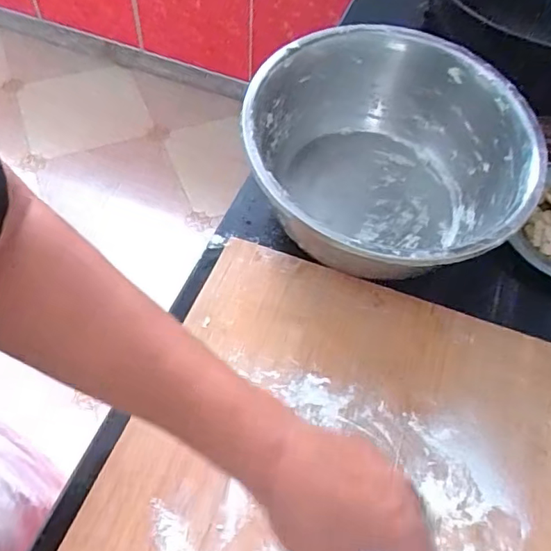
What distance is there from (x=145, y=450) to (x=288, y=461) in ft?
0.883

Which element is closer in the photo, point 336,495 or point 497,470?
point 336,495

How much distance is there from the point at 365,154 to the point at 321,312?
0.273 meters

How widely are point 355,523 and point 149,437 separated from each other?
0.284m

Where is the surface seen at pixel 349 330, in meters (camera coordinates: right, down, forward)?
(0.082, 0.061, 0.596)

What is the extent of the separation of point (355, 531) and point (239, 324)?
1.113ft

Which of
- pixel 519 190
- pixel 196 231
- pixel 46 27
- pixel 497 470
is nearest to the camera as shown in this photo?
pixel 497 470

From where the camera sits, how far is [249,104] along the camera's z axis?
604 mm

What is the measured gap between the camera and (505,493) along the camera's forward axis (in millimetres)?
513

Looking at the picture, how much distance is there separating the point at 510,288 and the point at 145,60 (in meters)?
1.917

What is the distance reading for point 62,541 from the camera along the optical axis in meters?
0.476

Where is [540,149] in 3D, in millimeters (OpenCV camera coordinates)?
(294, -140, 592)

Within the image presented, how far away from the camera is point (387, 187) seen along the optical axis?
0.732 meters

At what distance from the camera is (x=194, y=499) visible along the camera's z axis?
49.5 centimetres

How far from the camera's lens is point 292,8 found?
5.503ft

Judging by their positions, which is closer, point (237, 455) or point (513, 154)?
point (237, 455)

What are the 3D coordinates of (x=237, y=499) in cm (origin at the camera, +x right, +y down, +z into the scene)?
(-3.5, 20.4, 49.5)

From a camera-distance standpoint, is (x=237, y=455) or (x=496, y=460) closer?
(x=237, y=455)

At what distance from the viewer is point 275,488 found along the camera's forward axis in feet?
0.953

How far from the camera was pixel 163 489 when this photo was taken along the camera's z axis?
0.497 m

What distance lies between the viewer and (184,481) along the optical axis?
0.502 m

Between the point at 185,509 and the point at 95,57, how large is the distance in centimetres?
225.3

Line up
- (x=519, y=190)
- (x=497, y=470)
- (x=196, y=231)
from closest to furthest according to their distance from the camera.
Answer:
(x=497, y=470) → (x=519, y=190) → (x=196, y=231)
